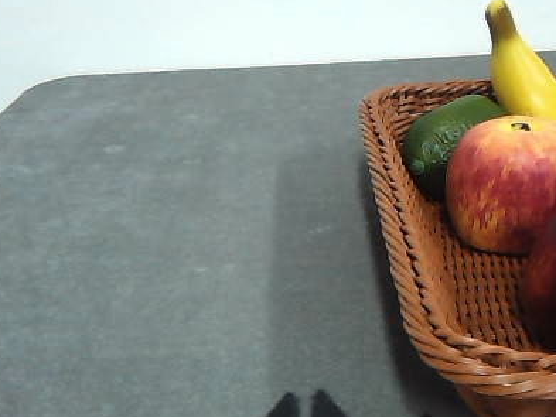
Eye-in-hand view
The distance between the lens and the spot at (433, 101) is 44.1 cm.
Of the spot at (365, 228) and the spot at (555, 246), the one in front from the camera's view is the spot at (555, 246).
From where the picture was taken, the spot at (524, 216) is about 32.0 cm away.
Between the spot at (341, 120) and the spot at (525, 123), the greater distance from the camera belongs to the spot at (341, 120).
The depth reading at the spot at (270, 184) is 46.8 cm.
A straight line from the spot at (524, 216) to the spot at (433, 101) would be 14.5 cm long.
